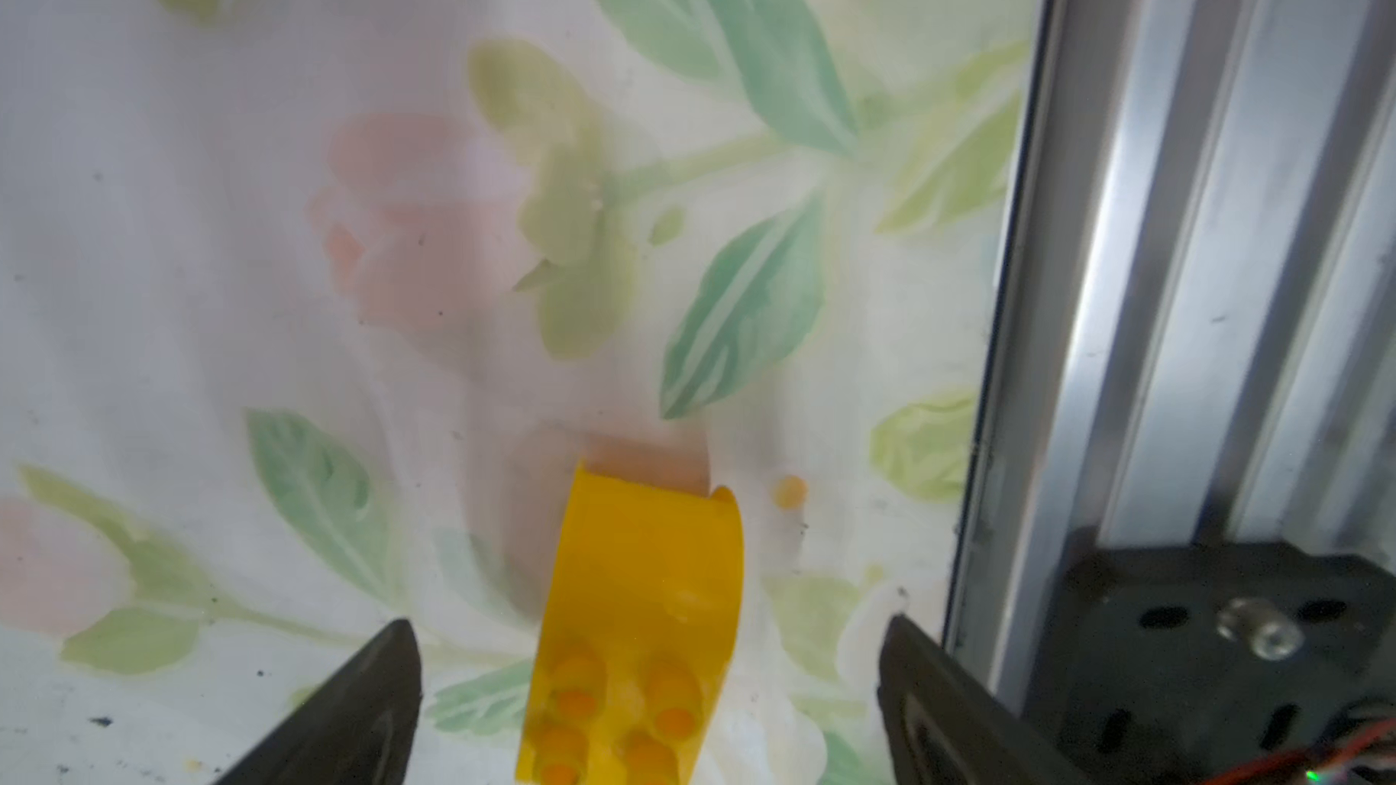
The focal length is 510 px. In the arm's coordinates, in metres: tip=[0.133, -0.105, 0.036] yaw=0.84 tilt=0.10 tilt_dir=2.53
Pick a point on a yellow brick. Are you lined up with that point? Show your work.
Yellow brick: pixel (649, 565)
Where the gripper would land: (653, 637)
Offset right in the image: about -0.001 m
Offset up in the image: about 0.010 m
Image right, in the arm's axes = (cos(yaw), sin(yaw)) = (cos(0.84), sin(0.84)) = (0.667, 0.745)
Image up, in the arm's axes = (-sin(yaw), cos(yaw)) = (-0.745, 0.667)
Move = offset right * image right + offset up * image up = -0.001 * (0.667, 0.745) + 0.010 * (-0.745, 0.667) = (-0.008, 0.006) m
Goal = tip + move = (0.133, -0.105) + (-0.008, 0.006) = (0.125, -0.099) m
Distance to move = sqrt((-0.008)^2 + 0.006^2) = 0.010 m
Lined up (within 0.02 m)? 0.010 < 0.02, so yes
